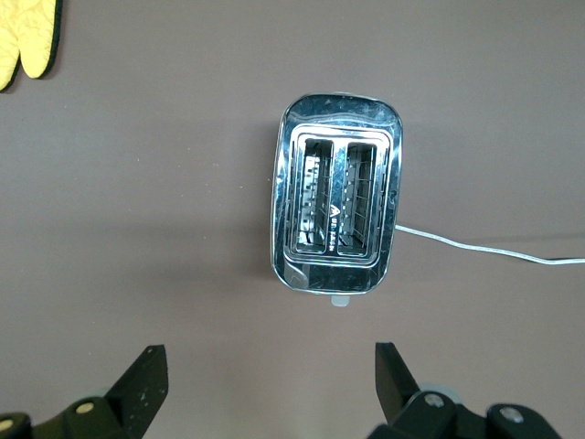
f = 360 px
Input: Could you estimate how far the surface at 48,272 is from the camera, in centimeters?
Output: 62.1
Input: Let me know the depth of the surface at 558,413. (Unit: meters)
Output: 0.662
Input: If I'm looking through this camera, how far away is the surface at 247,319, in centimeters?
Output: 63.7
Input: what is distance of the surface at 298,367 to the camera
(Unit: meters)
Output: 0.649
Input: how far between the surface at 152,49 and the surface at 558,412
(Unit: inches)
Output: 38.5
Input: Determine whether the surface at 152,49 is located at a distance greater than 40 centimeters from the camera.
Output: yes
